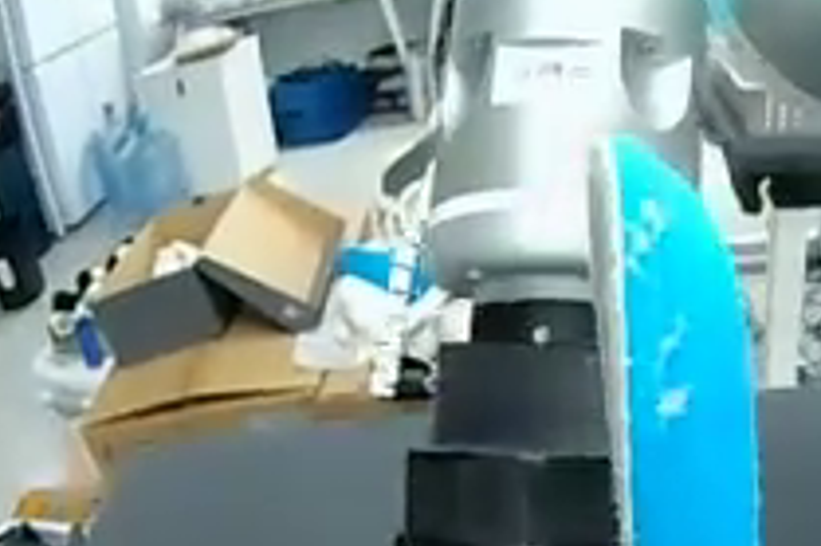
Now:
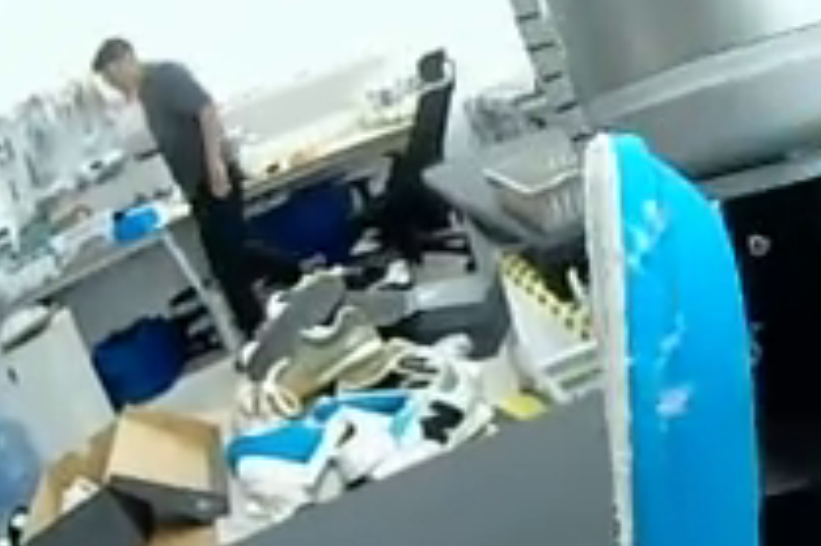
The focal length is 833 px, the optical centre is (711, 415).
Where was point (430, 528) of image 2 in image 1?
hidden
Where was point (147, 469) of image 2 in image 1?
[243, 258]
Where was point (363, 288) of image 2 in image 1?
hidden
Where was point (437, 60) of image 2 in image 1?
out of view
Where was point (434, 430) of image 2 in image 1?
hidden
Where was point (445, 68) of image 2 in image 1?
out of view
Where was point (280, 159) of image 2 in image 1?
out of view
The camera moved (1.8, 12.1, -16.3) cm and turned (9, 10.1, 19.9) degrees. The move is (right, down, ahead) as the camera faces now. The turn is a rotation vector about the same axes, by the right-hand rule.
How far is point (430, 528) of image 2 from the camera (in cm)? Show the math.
Match in image 1: hidden, so can't triangulate
Estimated depth ≈ 62.9 cm
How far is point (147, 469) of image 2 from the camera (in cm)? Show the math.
Match in image 1: (243, 258)
Lens distortion: too large to triangulate
Estimated depth ≈ 114.8 cm
